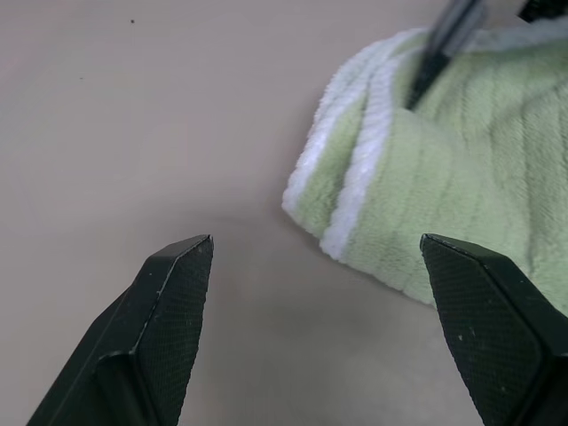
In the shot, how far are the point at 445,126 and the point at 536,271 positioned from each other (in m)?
0.072

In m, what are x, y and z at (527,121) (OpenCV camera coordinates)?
(0.106, -0.041, 0.150)

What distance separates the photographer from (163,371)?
2.62 inches

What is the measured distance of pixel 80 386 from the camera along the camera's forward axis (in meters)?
0.054

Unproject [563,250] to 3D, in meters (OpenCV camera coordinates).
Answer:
(0.102, 0.013, 0.126)

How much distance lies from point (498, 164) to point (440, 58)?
0.054 meters

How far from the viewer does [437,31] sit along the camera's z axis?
0.155 m

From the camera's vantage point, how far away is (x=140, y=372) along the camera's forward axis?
59 millimetres

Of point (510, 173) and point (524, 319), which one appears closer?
point (524, 319)

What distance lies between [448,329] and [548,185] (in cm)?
9.0

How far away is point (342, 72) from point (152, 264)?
0.136 meters

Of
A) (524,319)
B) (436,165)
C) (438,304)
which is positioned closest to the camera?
(524,319)

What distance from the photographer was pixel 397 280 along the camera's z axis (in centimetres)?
12.9

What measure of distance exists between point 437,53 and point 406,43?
0.017 metres

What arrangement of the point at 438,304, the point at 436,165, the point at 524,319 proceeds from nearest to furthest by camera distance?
the point at 524,319, the point at 438,304, the point at 436,165

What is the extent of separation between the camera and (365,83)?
0.154 metres

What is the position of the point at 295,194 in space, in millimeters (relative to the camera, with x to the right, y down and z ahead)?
(5, -8, 140)

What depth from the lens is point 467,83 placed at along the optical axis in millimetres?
166

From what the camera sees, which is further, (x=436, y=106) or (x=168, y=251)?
(x=436, y=106)

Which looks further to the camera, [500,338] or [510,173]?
[510,173]

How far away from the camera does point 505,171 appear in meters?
0.147

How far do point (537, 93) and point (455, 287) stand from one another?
12.2 centimetres

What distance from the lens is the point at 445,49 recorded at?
154 millimetres
